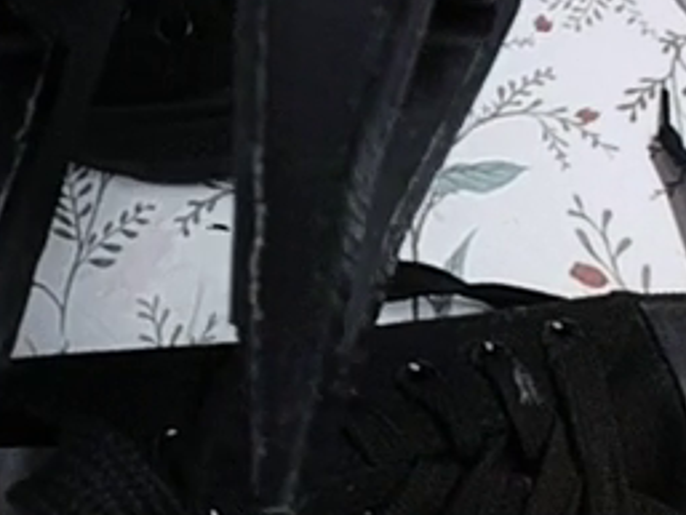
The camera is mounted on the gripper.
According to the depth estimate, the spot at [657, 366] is 0.18 meters from the camera.
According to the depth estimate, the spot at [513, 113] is 0.28 meters from the camera.
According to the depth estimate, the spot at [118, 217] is 0.25 meters from the camera.
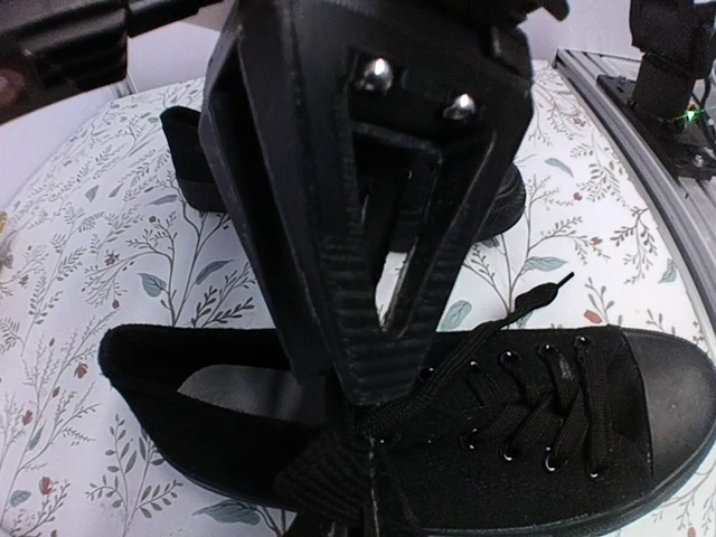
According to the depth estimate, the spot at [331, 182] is 0.06 meters from the camera.
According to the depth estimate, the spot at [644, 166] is 0.27 meters from the camera.
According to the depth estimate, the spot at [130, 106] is 0.49 meters from the camera.
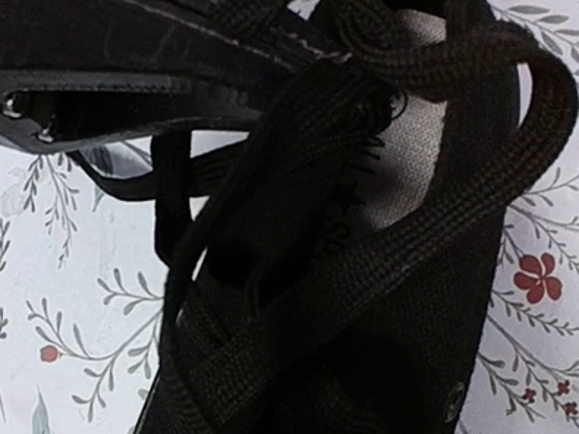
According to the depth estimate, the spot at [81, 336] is 0.17 meters from the camera.
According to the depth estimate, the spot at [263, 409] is 0.08 meters from the camera.
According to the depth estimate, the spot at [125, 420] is 0.16 meters from the camera.
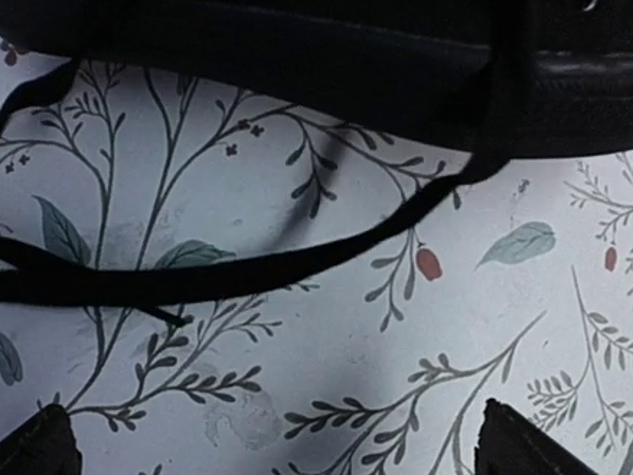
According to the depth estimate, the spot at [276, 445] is 0.14 meters from the camera.
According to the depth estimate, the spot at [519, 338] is 0.15 meters from the camera.
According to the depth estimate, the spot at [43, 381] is 0.14 meters from the camera.
